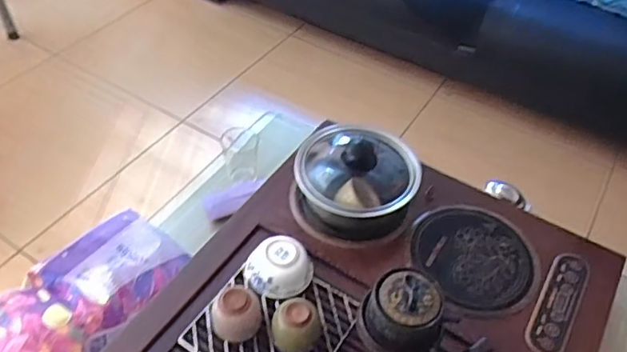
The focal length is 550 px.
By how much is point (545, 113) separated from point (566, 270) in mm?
975

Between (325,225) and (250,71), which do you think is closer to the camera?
(325,225)

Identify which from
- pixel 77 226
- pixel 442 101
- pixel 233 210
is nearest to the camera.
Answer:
pixel 233 210

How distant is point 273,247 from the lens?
0.777m

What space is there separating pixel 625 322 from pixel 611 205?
791mm

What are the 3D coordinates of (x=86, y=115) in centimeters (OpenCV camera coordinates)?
(-65.4, -17.4, 157.2)

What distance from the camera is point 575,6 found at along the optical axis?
1.626 meters

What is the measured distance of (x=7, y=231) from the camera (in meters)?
1.380

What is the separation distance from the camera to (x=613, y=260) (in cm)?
84.7

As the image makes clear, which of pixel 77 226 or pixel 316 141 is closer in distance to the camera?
pixel 316 141

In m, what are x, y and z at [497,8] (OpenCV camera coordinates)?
(0.543, -0.494, 1.606)

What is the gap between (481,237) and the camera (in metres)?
0.854

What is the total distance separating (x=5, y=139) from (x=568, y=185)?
1.616 metres

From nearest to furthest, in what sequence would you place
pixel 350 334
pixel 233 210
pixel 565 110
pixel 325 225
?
1. pixel 350 334
2. pixel 325 225
3. pixel 233 210
4. pixel 565 110

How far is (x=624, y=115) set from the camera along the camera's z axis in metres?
1.568

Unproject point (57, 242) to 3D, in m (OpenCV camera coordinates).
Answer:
(-0.635, 0.163, 1.351)

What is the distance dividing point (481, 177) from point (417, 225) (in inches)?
33.83

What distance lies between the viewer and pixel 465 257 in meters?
0.828

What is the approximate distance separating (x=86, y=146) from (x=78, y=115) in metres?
0.102

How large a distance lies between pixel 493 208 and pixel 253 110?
0.890 meters

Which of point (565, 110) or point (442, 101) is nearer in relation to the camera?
point (565, 110)

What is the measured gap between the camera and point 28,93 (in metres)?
1.639

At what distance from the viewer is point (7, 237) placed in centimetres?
137.0
